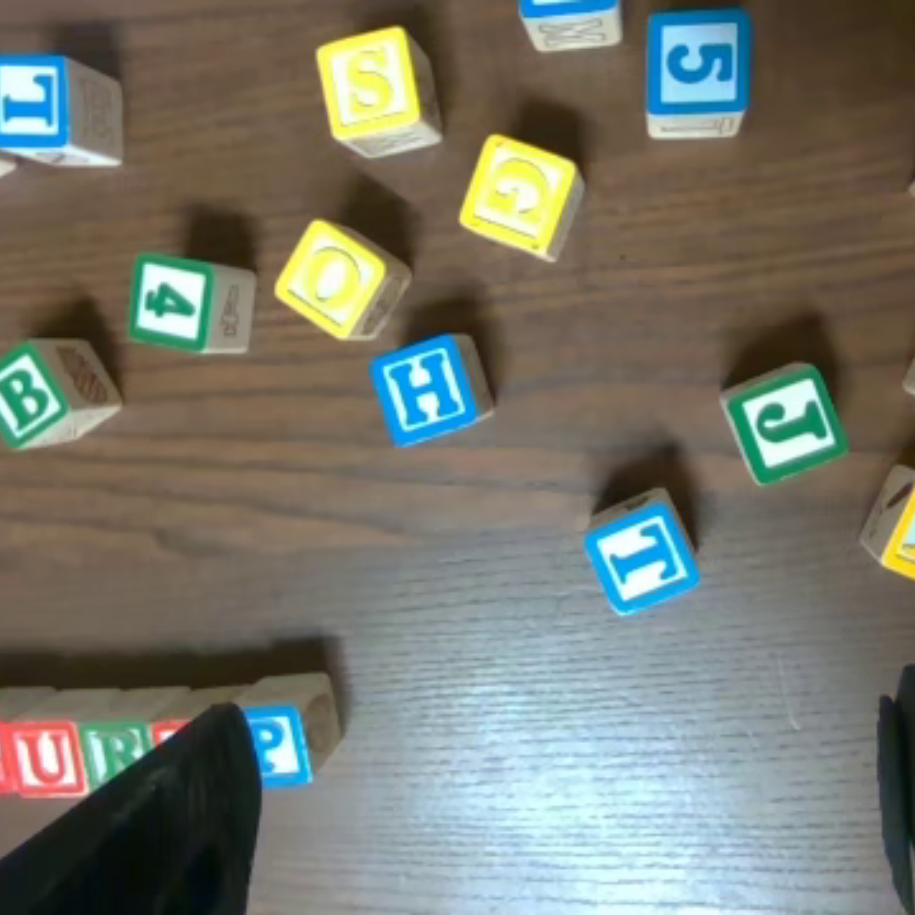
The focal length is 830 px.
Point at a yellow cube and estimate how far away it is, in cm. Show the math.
Position in the image: (524, 194)
Opposite edges: (474, 179), (574, 216)
Span in the image = √((574 − 474)² + (216 − 179)²) = 107 px
Actual span ≈ 3.4 cm
Depth = focal length × actual span ÷ span in the image = 830 × 3.4 ÷ 107 = 26.4 cm
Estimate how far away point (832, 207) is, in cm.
27.5
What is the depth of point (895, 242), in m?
0.274
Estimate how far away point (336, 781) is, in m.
0.329
